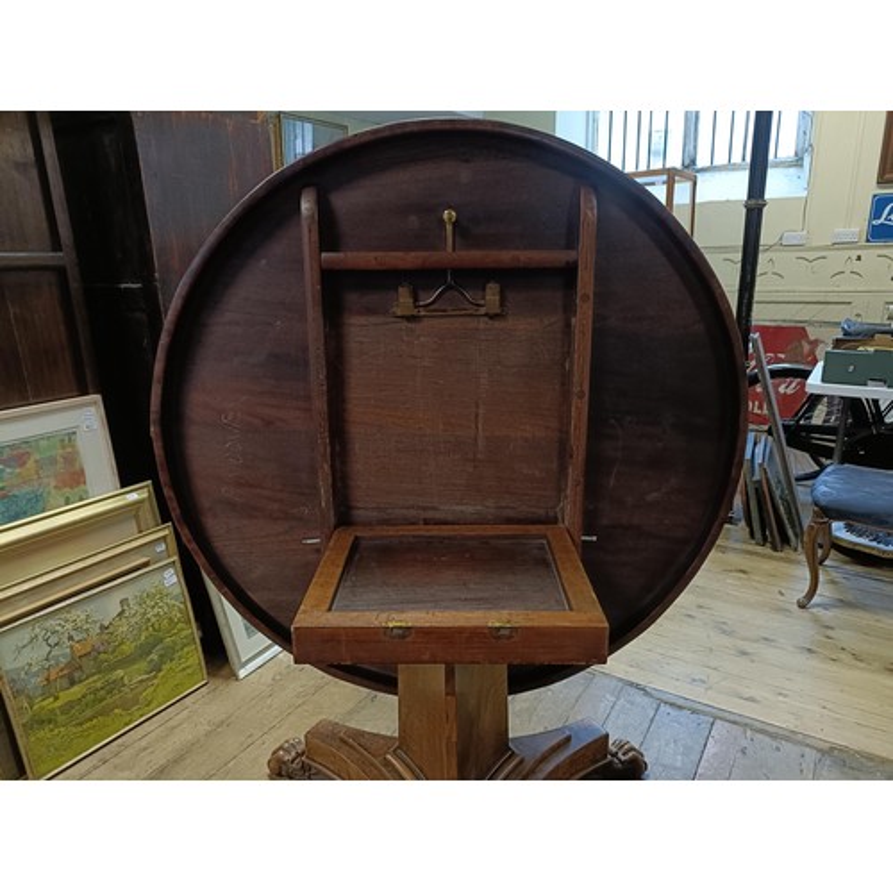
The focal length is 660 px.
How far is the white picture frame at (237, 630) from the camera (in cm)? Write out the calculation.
Edge pixels: (203, 574), (281, 650)
True span ≈ 32.9 cm
Span in the image = √((281 − 203)² + (650 − 574)²) = 109 px
Depth = focal length × true span ÷ span in the image = 660 × 32.9 ÷ 109 = 199.2 cm
